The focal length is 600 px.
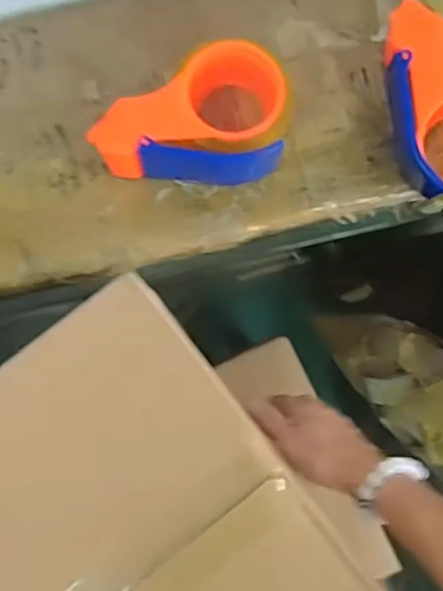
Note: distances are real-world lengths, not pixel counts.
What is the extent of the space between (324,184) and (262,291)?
0.738 metres

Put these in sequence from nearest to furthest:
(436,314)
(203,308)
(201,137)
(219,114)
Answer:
(201,137)
(219,114)
(436,314)
(203,308)

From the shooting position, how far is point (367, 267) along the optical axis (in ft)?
4.326

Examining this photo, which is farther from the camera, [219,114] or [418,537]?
[219,114]

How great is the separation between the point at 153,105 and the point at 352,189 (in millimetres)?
185

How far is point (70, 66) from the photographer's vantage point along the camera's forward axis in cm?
52.8

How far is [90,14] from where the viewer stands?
52.6 centimetres

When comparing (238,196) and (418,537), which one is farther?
(238,196)

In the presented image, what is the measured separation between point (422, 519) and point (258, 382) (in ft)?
0.929

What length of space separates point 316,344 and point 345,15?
83.6cm

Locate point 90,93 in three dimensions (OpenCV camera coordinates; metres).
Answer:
(-0.115, -0.178, 0.528)

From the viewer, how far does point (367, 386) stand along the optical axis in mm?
945

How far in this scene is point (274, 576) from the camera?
369 millimetres

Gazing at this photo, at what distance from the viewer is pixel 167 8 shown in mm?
525

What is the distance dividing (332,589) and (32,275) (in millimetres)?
329

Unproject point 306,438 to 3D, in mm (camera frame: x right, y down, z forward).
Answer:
(73, 123, 517)

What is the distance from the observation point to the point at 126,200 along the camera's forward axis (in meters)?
0.514

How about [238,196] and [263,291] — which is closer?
[238,196]

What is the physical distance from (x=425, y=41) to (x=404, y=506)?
347 mm

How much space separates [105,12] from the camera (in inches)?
20.71

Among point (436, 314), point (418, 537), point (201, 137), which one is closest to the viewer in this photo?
point (418, 537)

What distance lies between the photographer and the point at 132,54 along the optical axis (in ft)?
1.726

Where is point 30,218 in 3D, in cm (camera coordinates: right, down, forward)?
(-16.1, -6.5, 50.6)
